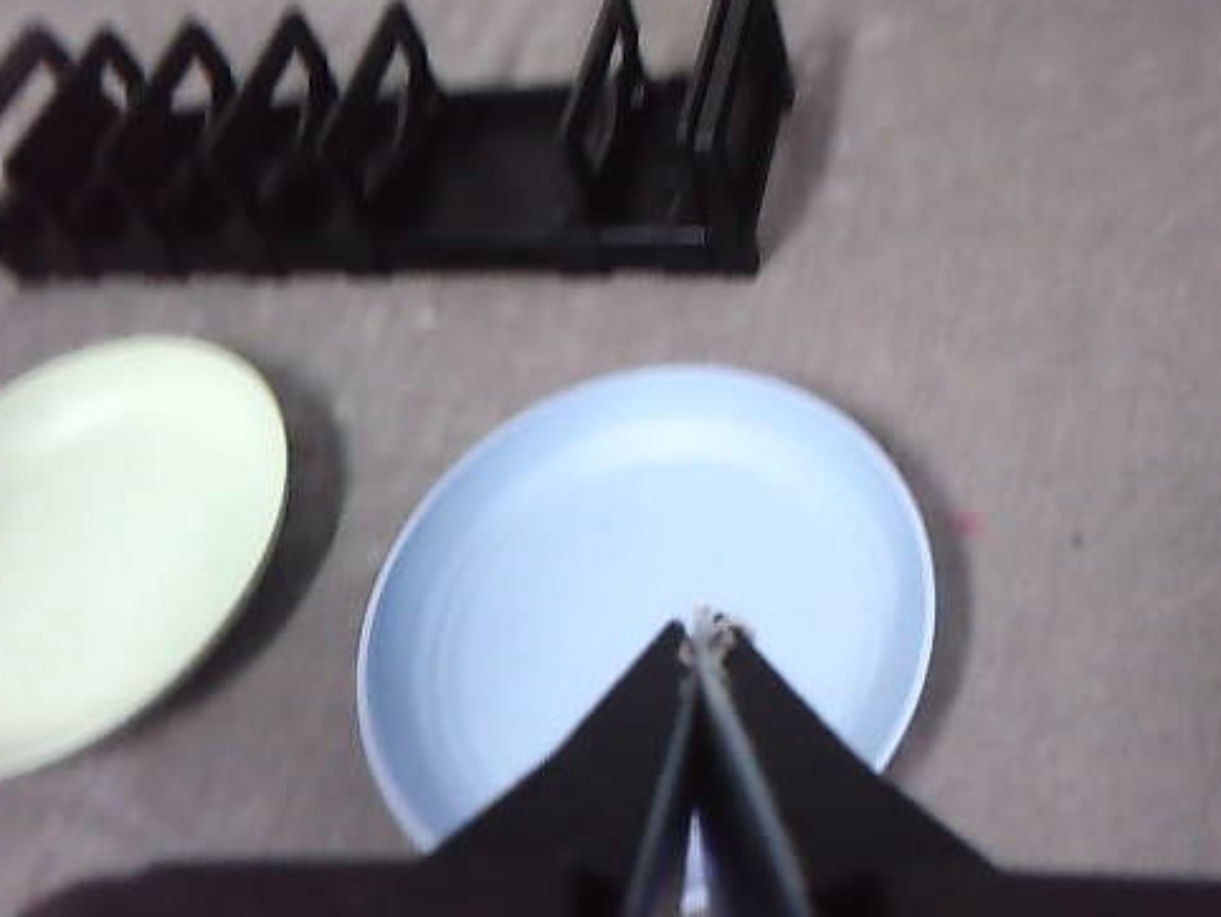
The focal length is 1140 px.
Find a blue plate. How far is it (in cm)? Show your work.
Pixel: (642, 558)
Endpoints: (360, 640), (928, 539)
Apparent span = sqrt((928 - 360)**2 + (640 - 539)**2) = 577 px
Real span ~ 20.0 cm
Distance = focal length * real span / apparent span = 1140 * 20.0 / 577 = 39.5 cm
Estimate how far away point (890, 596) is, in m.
0.390
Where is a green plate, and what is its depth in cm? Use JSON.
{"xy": [69, 548], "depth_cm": 48.7}
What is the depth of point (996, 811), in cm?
34.5
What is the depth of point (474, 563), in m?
0.440
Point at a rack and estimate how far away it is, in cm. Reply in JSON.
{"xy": [376, 143], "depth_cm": 55.0}
